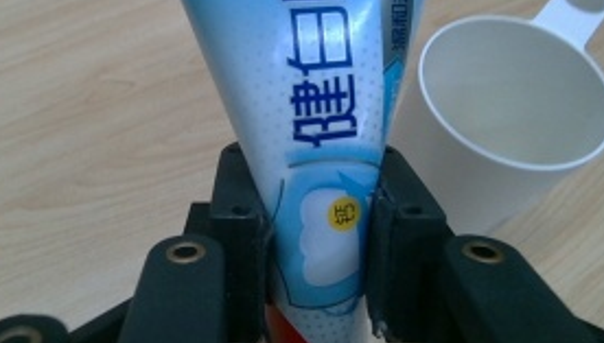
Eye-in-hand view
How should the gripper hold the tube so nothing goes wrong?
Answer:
Grip it gently but firmly, so it doesn't slip and its contents aren't squeezed out.
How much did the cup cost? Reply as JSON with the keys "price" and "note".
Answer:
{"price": null, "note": "The photo doesn't show what the cup cost."}
So how far away from us is the tube seen at column 309, row 75 in this picture?
Answer:
0.079 m.
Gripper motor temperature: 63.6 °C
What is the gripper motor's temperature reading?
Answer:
63.6 °C
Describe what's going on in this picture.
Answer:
A black gripper is holding a blue and white tube with dark blue Chinese characters on it. A white cup with a handle is next to it, and the surface below looks like light wood.
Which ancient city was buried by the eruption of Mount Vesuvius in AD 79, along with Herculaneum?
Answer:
Pompeii
